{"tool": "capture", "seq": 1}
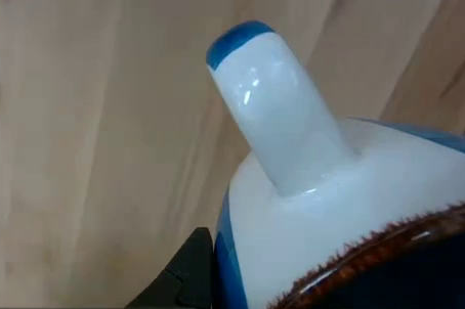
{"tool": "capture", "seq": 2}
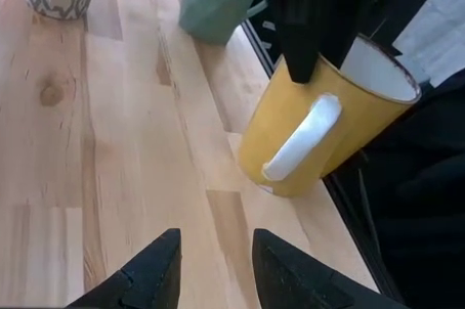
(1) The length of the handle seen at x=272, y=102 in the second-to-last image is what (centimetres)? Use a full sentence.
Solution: The longest measurement of the handle seen at x=272, y=102 in the second-to-last image is around 3.4 centimeters.
